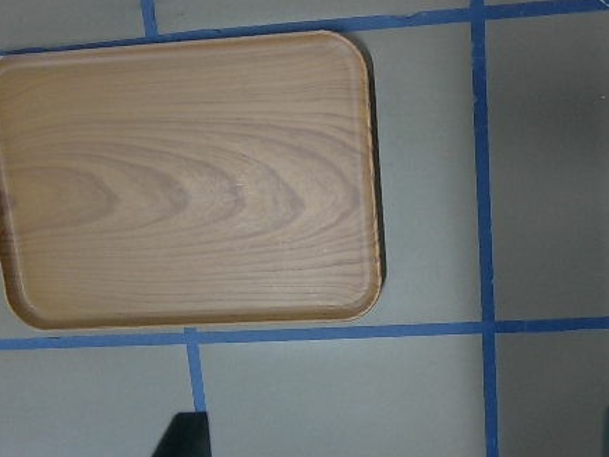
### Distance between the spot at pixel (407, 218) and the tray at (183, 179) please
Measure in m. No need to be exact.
Looks like 0.18 m.

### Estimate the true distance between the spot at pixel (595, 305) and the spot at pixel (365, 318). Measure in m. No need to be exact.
Somewhere around 0.18 m.

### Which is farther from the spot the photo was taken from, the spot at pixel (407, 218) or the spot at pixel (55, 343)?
The more distant is the spot at pixel (55, 343).

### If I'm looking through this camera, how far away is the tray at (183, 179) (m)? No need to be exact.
0.52 m or so.

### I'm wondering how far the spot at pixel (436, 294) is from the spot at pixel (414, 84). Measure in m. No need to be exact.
Looks like 0.17 m.

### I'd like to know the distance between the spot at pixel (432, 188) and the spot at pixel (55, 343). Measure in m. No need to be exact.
Roughly 0.35 m in a straight line.

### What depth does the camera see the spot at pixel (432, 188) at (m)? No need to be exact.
The camera is 0.49 m from the spot at pixel (432, 188).

